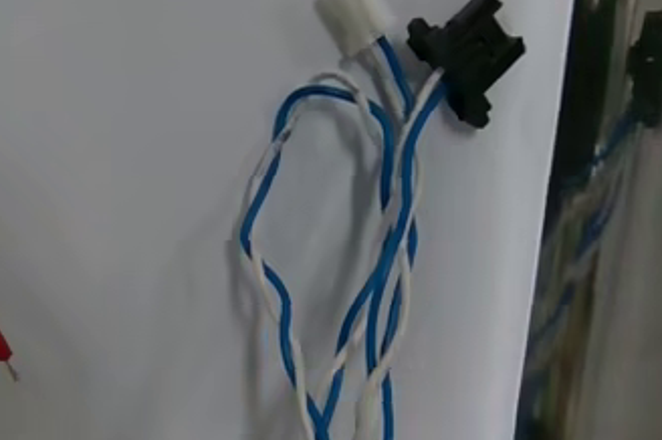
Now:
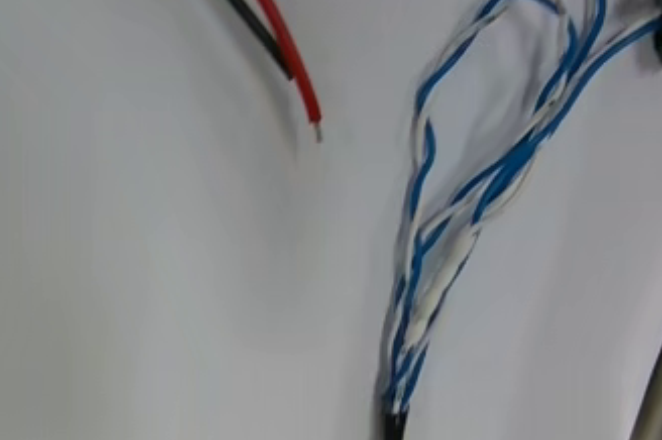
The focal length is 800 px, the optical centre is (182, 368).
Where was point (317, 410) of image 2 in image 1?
out of view
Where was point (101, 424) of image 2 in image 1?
out of view
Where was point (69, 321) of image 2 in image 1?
out of view
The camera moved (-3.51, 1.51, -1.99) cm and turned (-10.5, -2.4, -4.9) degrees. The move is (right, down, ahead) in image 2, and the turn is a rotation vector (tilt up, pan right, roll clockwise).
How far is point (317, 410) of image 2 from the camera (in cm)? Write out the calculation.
In image 1: out of view, so can't triangulate
Depth by eye: about 14.6 cm
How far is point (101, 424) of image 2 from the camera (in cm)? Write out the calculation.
In image 1: out of view, so can't triangulate
Depth by eye: about 14.7 cm
